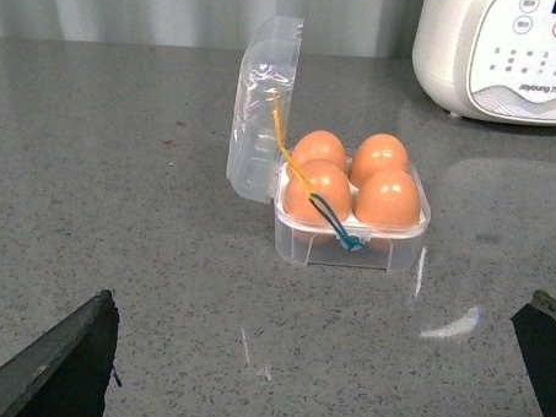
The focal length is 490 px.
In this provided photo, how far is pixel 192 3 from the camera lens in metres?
0.710

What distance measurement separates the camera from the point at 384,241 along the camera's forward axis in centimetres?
29.8

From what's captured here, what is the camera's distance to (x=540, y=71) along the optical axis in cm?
46.7

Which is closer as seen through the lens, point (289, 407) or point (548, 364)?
point (548, 364)

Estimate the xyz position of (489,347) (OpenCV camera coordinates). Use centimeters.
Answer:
(11.4, 7.5, 26.5)

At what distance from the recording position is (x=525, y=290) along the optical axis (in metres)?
0.308

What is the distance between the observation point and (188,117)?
1.664 feet

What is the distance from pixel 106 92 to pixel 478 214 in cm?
41.8

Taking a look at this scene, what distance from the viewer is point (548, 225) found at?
0.373 metres

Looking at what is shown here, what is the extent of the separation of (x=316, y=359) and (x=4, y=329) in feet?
0.541

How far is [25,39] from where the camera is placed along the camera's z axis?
2.403 ft

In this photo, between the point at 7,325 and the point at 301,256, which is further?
the point at 301,256

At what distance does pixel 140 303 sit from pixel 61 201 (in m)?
0.131

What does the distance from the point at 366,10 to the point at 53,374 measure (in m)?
0.729

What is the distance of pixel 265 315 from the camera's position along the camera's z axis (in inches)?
10.83

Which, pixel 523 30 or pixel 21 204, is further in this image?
pixel 523 30

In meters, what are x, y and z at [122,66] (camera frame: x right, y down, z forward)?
(-0.207, -0.188, 0.645)

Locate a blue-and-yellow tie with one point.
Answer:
[333,220]
